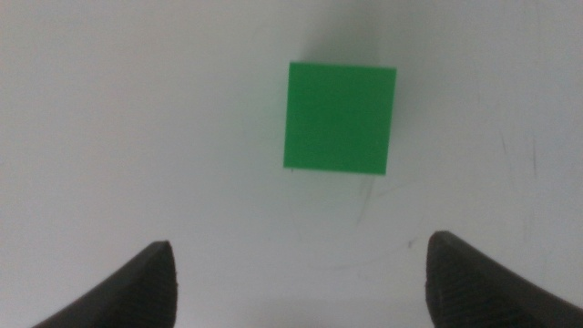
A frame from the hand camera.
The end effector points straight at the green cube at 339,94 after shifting 0.7 inches to the right and 1.2 inches up.
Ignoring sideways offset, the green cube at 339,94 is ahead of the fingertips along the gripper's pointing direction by 3.7 inches.
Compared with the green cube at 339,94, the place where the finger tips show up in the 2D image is lower.
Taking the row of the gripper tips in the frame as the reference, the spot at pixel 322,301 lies below it.
